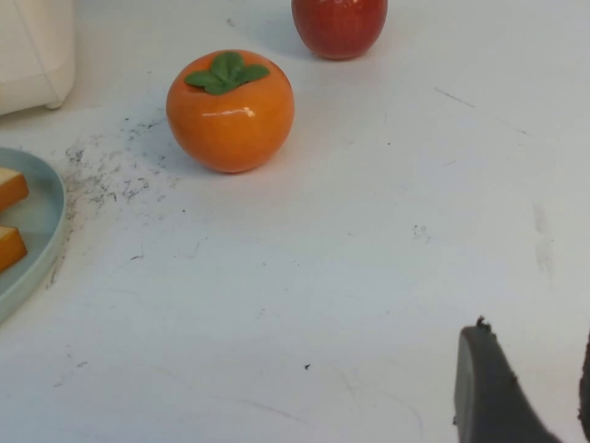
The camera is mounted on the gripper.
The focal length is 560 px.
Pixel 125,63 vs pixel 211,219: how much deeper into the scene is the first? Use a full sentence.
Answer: Measured from the camera, pixel 125,63 sits behind pixel 211,219 by 17.8 cm.
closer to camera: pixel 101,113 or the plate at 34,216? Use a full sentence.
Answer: Between the plate at 34,216 and pixel 101,113, the nearer to the camera turns out to be the plate at 34,216.
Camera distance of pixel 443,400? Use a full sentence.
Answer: The depth at pixel 443,400 is 24.3 cm.
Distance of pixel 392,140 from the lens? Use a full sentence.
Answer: Pixel 392,140 appears at a camera distance of 39.7 cm.
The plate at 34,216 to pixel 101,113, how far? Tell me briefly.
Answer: Straight-line distance, the plate at 34,216 to pixel 101,113: 13.2 cm.
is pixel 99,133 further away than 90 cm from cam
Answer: No.
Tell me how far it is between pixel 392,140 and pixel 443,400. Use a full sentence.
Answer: Taking depth into account, pixel 392,140 and pixel 443,400 are 20.5 cm apart.
